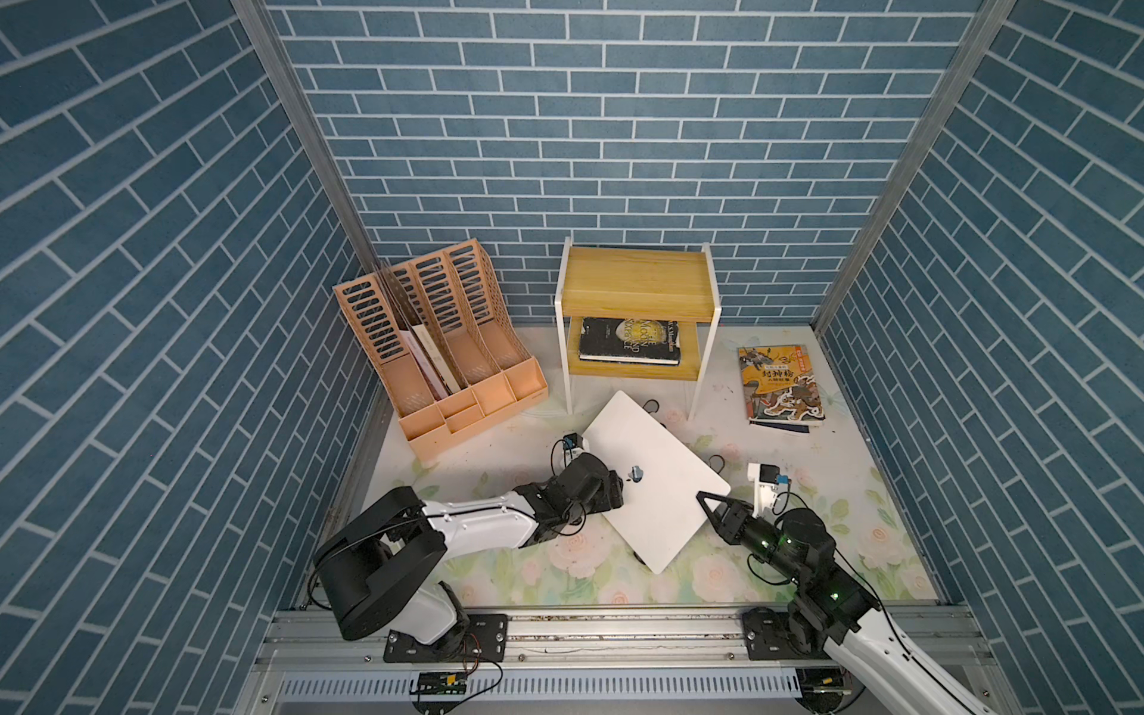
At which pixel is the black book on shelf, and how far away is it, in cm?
(602, 339), 96.1 cm
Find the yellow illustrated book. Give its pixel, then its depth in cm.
(779, 383), 108.5 cm
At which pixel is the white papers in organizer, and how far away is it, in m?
(440, 379), 0.929 m
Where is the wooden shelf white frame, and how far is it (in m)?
(679, 285), 0.842 m
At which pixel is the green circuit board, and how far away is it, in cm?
(424, 684), 73.1 cm
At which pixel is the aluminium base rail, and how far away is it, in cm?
(575, 639), 76.4 cm
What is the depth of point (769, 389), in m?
1.078
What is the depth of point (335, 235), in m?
0.963
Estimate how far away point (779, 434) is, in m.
1.009
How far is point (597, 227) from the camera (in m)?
1.030
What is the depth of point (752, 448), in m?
0.997
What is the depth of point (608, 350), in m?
0.937
